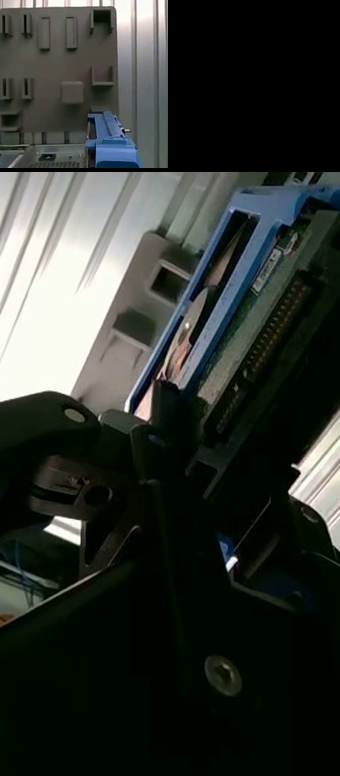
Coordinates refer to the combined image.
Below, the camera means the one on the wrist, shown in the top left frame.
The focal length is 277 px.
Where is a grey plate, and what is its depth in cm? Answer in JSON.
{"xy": [57, 69], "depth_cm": 47.8}
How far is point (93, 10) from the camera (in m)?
0.445
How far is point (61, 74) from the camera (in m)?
0.478
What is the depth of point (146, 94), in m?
0.490
